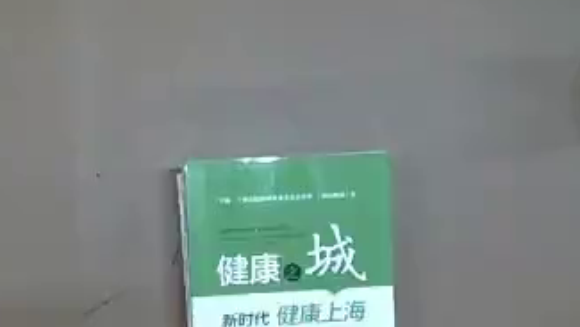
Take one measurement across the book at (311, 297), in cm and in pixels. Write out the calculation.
Real span ~ 17.5 cm
Edge pixels: (186, 303), (393, 294)
Apparent span = sqrt((393 - 186)**2 + (303 - 294)**2) = 207 px
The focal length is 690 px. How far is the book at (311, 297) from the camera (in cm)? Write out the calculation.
Depth = focal length * real span / apparent span = 690 * 17.5 / 207 = 58.3 cm
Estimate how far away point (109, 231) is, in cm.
61.0
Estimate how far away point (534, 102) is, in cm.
63.1
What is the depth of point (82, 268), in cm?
61.0
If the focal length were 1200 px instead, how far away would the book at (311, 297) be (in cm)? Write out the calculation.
Depth = focal length * real span / apparent span = 1200 * 17.5 / 207 = 101.4 cm
